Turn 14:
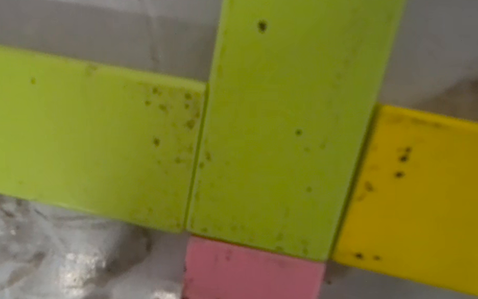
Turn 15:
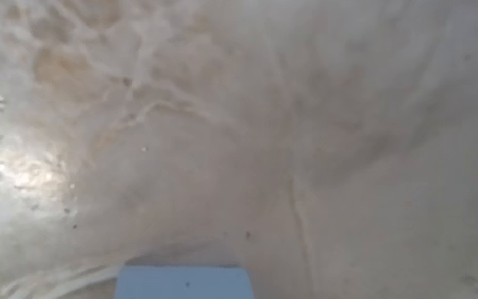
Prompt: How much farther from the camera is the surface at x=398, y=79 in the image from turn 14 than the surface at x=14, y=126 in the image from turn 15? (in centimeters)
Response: 2.1 cm

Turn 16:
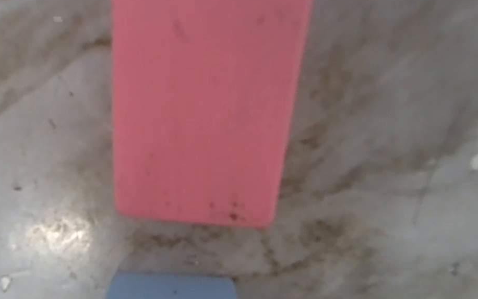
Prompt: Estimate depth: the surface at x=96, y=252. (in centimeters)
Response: 7.7 cm

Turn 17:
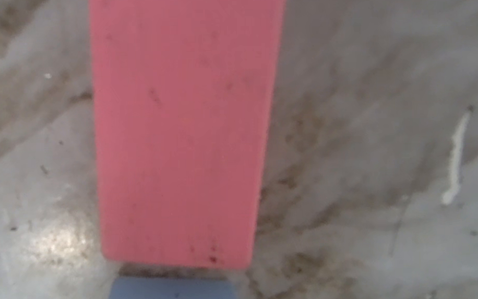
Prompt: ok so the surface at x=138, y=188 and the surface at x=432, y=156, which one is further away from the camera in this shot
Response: The surface at x=432, y=156

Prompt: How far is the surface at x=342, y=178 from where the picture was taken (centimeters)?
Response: 8.0 cm

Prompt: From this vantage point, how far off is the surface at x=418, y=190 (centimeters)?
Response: 8.3 cm

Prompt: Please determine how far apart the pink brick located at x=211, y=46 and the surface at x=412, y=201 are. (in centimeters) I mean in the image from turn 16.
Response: 5.6 cm

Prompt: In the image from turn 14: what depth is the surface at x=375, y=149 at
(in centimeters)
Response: 7.0 cm

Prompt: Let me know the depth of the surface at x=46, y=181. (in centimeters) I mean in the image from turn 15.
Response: 6.5 cm

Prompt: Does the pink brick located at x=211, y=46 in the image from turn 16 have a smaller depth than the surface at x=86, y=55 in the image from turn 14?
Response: Yes

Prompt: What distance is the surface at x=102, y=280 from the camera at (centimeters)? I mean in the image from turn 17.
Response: 8.0 cm

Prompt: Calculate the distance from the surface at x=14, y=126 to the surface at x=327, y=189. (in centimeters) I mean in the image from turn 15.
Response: 6.4 cm

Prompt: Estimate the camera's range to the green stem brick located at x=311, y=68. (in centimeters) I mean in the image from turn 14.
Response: 6.6 cm

